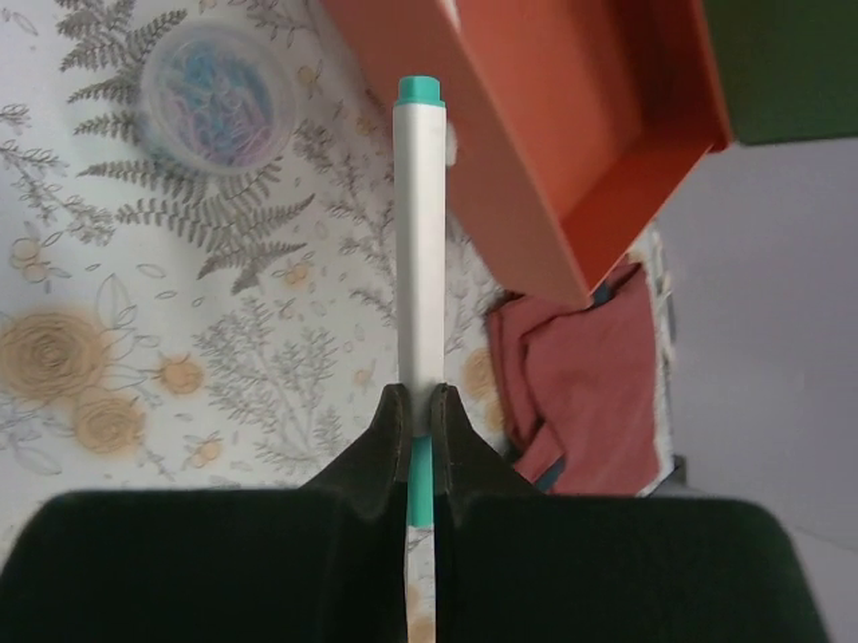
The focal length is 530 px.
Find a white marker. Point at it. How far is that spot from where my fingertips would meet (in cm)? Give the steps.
Where the fingertips would meet: at (424, 395), depth: about 14.9 cm
White marker: at (418, 113), depth: about 12.8 cm
Ahead = object depth - fingertip depth = 12.8 - 14.9 = -2.1 cm
Right of the fingertips: about -0.1 cm
Down from the fingertips: about -7.1 cm
Total distance = sqrt(ahead^2 + right^2 + down^2) = sqrt((-2.1)^2 + (-0.1)^2 + (-7.1)^2) = 7.4 cm
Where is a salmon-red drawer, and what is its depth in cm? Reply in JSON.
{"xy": [585, 101], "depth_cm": 30.3}
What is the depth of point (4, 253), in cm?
22.0
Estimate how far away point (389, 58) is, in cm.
21.1
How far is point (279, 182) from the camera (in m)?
0.28
